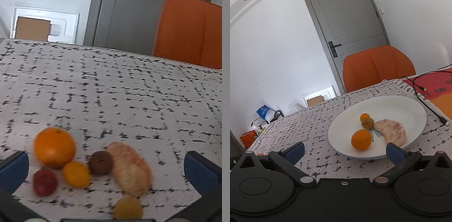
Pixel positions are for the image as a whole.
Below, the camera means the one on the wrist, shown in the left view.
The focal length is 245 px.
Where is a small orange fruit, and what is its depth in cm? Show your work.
Pixel: (76, 173)
Opposite edges: (65, 164), (87, 186)
Size in pixels = sqrt((87 - 65)^2 + (186 - 164)^2) = 31 px
Actual size: about 3.0 cm
Depth = focal length * actual size / size in pixels = 245 * 3.0 / 31 = 23.7 cm
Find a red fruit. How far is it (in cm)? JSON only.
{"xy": [45, 182], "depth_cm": 20.2}
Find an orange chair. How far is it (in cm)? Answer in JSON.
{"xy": [204, 37], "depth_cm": 86.3}
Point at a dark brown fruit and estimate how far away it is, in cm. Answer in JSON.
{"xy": [101, 163], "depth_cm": 23.6}
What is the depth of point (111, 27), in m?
1.747
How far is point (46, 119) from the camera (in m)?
0.294
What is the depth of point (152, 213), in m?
0.212
